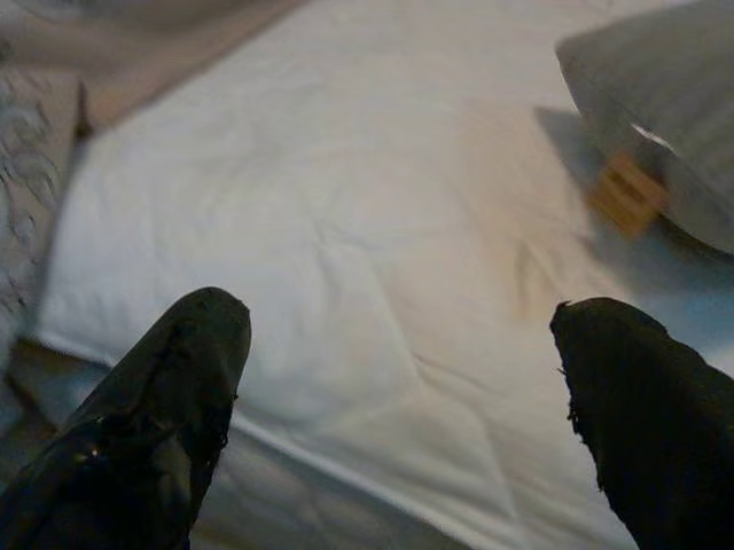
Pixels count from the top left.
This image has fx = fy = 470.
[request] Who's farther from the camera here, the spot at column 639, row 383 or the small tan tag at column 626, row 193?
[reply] the small tan tag at column 626, row 193
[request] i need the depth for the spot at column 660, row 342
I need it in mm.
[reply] 75 mm
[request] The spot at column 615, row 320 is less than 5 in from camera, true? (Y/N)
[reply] Y
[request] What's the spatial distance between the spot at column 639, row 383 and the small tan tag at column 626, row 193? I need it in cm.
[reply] 25.2 cm
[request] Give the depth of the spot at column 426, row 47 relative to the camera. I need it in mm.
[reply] 574 mm
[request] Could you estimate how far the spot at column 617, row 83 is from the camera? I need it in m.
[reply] 0.307 m
